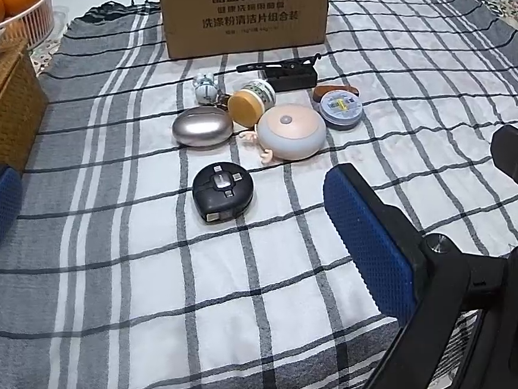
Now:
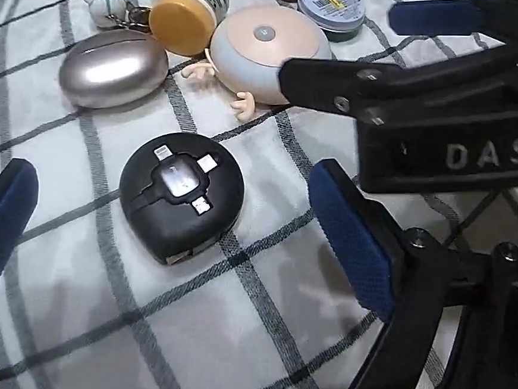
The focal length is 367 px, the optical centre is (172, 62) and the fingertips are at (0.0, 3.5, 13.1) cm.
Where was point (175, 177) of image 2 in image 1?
[220, 179]
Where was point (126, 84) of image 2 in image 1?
[208, 136]
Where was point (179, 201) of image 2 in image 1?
[219, 190]
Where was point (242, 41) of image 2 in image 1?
[273, 123]
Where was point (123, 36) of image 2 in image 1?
[211, 110]
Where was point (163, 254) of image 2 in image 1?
[205, 217]
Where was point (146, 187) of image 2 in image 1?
[205, 183]
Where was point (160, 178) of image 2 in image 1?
[213, 179]
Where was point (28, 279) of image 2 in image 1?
[133, 221]
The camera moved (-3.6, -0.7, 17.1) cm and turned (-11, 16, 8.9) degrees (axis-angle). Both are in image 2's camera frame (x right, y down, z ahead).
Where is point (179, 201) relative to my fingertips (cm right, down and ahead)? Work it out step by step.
In image 1: (219, 190)
Lens distortion: small
Corrected for the turn = (219, 190) rotated by (11, -16, -8.9) degrees = (129, 114)
Shift in y = 114 − 201 = -87 px
Pixels from centre = 114 − 62 = 52 px
Depth = (focal length × move down − pixels from centre × move ahead) ÷ shift = (367 × (-0.7) − 52 × 17.1) ÷ (-87) = (-256.9 − 889.2) ÷ (-87) = -1146.1 ÷ (-87) = 13.2 cm
Right of the camera ≈ 0.3 cm
Down from the camera ≈ 5.2 cm
Offset = (right, down, depth) − fingertips = (0.3, 5.2, 13.2) − (0.0, 3.5, 13.1) = (0.3, 1.7, 0.1) cm
Is that point where the fingertips would close? maybe
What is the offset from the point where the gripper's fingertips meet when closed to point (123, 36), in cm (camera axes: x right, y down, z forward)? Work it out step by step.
In image 1: (211, 110)
Lens distortion: too large to triangulate
Depth by eye ≈ 20.7 cm
Right of the camera = (x − centre x) × depth ÷ focal length = (123 − 172) × 20.7 ÷ 367 = -2.8 cm
Down from the camera = (y − centre y) × depth ÷ focal length = (36 − 62) × 20.7 ÷ 367 = -1.5 cm
Offset = (right, down, depth) − fingertips = (-2.8, -1.5, 20.7) − (0.0, 3.5, 13.1) = (-2.8, -5.0, 7.6) cm
Is that point where the fingertips would close? no
